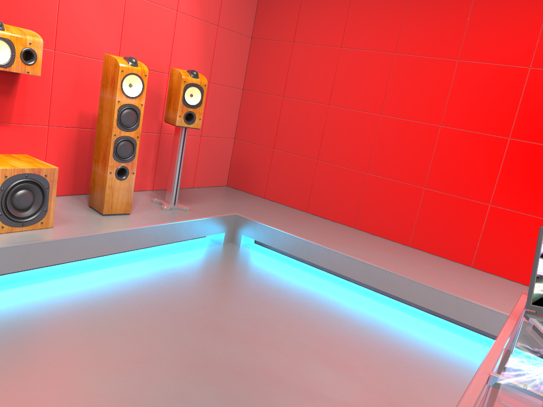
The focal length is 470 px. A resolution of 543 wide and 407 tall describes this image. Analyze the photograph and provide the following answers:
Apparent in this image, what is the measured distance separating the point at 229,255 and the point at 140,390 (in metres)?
1.79

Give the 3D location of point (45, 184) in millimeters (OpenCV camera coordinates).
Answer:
(-1265, -105, 2630)

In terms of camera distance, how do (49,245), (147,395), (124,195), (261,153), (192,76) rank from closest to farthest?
(147,395) < (49,245) < (124,195) < (192,76) < (261,153)

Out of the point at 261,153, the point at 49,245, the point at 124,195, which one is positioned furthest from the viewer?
the point at 261,153

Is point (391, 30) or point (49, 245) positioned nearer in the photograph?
point (49, 245)

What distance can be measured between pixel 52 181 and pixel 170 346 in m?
1.19

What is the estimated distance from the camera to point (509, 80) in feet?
11.0

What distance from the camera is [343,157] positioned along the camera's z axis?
13.6ft

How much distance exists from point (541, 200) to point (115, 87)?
2983mm

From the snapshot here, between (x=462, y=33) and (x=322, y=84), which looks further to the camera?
(x=322, y=84)

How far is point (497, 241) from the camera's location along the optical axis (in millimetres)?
3486

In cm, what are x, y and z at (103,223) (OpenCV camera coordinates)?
(-107, 13, 298)

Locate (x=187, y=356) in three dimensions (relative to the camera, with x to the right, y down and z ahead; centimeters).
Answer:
(-39, 70, 216)

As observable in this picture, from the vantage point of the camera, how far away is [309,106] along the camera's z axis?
4306 mm

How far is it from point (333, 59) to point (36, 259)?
2888 mm

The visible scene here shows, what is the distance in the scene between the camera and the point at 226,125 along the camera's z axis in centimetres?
467

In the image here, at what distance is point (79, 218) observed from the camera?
300 centimetres

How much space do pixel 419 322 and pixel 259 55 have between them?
2.90 meters

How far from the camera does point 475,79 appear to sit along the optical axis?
3.49 m

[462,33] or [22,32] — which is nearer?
[22,32]

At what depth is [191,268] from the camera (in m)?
3.19

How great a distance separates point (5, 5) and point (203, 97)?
1.34 metres

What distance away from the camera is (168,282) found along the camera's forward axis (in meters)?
2.90
